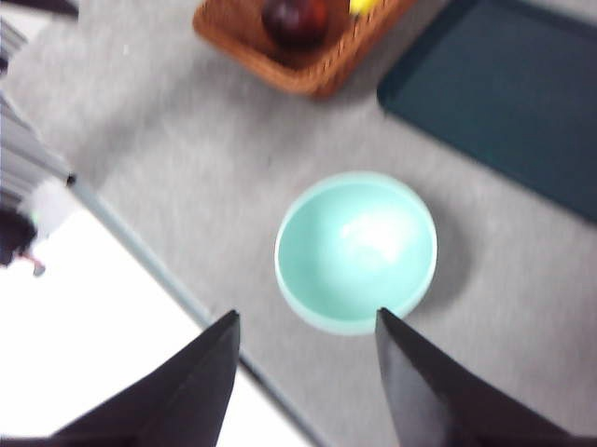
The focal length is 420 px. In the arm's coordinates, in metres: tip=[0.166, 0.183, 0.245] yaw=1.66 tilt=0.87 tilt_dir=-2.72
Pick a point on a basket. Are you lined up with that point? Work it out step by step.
Basket: pixel (230, 23)
Spot straight below the gripper: (411, 383)
Gap right in the picture ~ -0.155 m
Gap up in the picture ~ 0.372 m
Picture right, in the arm's axes = (cos(yaw), sin(yaw)) = (cos(1.66), sin(1.66)) = (-0.089, 0.996)
Picture up, in the arm's axes = (-sin(yaw), cos(yaw)) = (-0.996, -0.089)
Move = gap right * picture right + gap up * picture up = -0.155 * (-0.089, 0.996) + 0.372 * (-0.996, -0.089) = (-0.357, -0.187) m
Goal = tip + move = (0.166, 0.183) + (-0.357, -0.187) = (-0.191, -0.004) m
Length of the move = sqrt((-0.357)**2 + (-0.187)**2) = 0.403 m
Lined up (within 0.02 m)? 0.403 >= 0.02, so no
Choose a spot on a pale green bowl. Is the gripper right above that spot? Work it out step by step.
Pale green bowl: pixel (357, 239)
Spot straight below the gripper: (411, 383)
Gap right in the picture ~ -0.034 m
Gap up in the picture ~ 0.115 m
Picture right, in the arm's axes = (cos(yaw), sin(yaw)) = (cos(1.66), sin(1.66)) = (-0.089, 0.996)
Picture up, in the arm's axes = (-sin(yaw), cos(yaw)) = (-0.996, -0.089)
Move = gap right * picture right + gap up * picture up = -0.034 * (-0.089, 0.996) + 0.115 * (-0.996, -0.089) = (-0.112, -0.044) m
Goal = tip + move = (0.166, 0.183) + (-0.112, -0.044) = (0.054, 0.139) m
Length of the move = sqrt((-0.112)**2 + (-0.044)**2) = 0.120 m
Lined up (within 0.02 m)? 0.120 >= 0.02, so no
